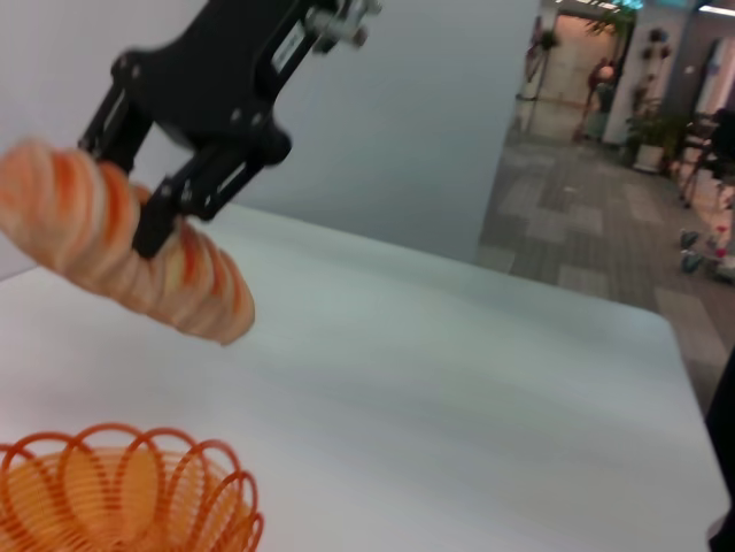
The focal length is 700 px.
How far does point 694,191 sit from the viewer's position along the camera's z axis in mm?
4909

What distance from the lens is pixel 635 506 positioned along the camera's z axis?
43.6 cm

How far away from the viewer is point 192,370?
19.65 inches

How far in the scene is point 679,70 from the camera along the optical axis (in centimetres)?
538.3

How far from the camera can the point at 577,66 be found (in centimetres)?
546.7

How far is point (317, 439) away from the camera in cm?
44.3

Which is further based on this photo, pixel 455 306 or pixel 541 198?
pixel 541 198

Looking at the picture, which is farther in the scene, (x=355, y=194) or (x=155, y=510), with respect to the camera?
(x=355, y=194)

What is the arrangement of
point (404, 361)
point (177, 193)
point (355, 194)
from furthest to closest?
point (355, 194) → point (404, 361) → point (177, 193)

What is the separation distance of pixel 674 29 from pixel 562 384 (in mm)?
5600

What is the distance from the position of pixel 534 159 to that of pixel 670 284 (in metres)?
2.608

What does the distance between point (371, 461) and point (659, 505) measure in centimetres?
18.2

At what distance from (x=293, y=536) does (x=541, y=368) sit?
0.310m

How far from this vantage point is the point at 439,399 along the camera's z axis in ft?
1.706

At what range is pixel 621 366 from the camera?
632mm

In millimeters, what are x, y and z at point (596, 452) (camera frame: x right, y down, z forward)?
(164, 120, 488)

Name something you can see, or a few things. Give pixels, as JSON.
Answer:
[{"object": "loaf", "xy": [128, 248]}]

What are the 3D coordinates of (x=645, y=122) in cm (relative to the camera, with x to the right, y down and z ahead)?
(224.7, -123.4, 554.9)
